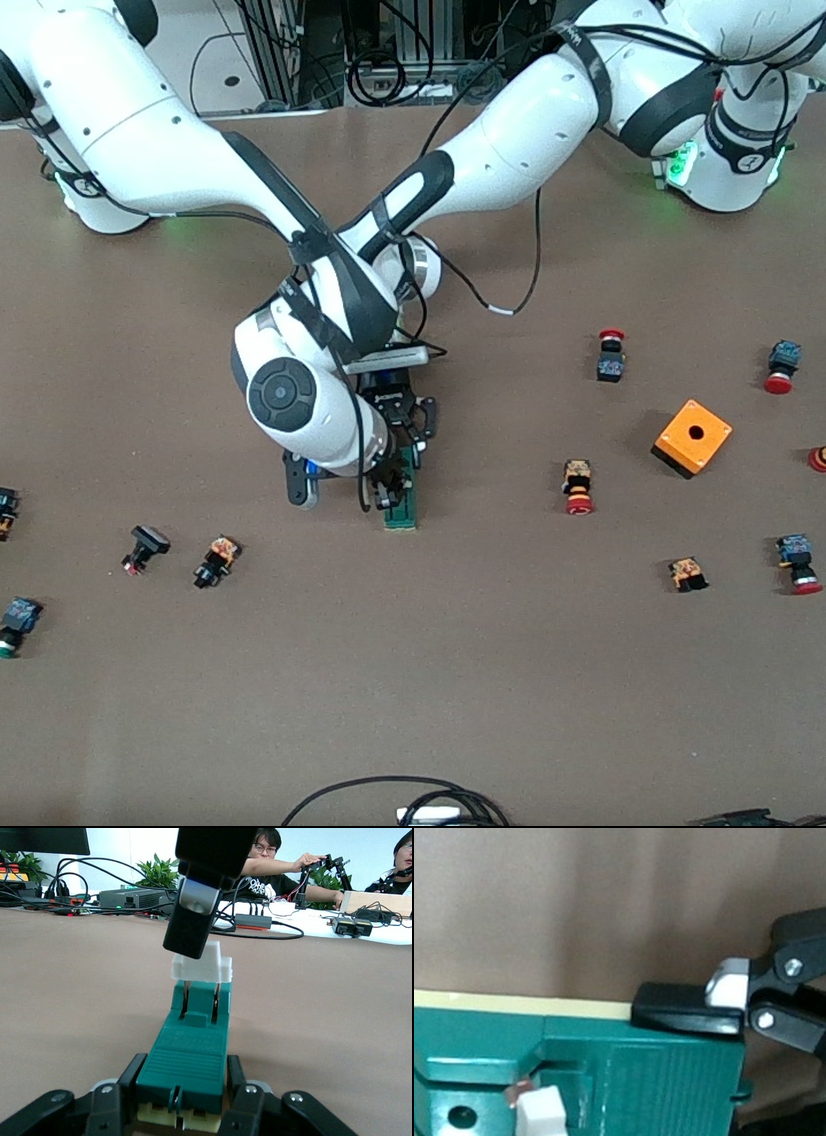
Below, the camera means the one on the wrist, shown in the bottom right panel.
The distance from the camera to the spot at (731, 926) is 21.3 cm.
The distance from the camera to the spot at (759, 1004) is 18.6 cm.
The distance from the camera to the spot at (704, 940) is 21.4 cm.
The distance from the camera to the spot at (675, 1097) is 20.2 cm.
